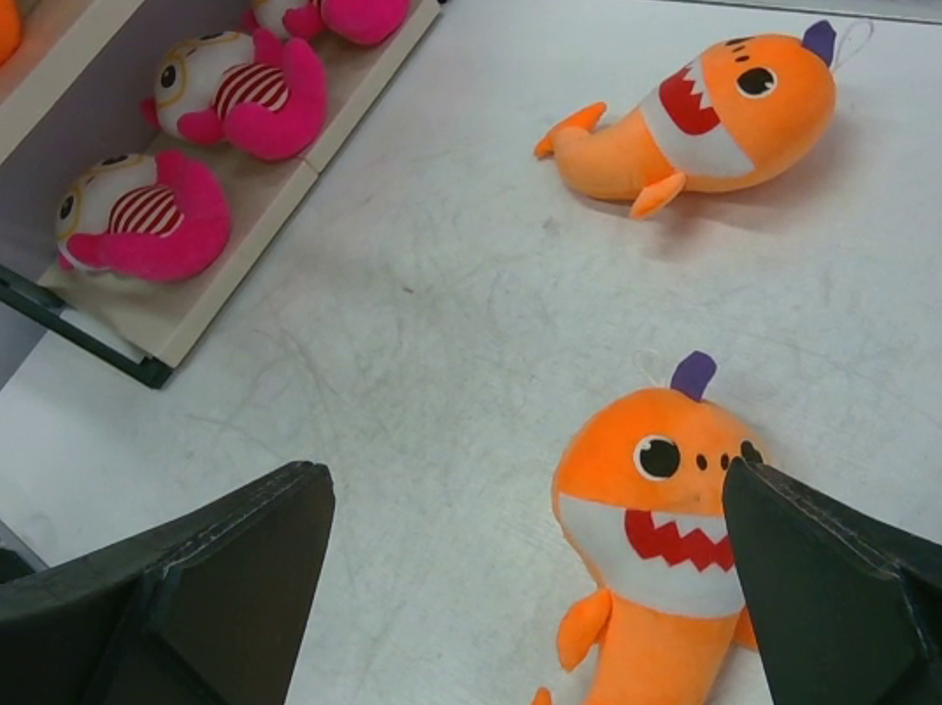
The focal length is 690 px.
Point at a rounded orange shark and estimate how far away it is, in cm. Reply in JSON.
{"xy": [744, 111], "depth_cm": 43.5}
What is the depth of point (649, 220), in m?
0.53
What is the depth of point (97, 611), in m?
0.07
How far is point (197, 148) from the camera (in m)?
0.71
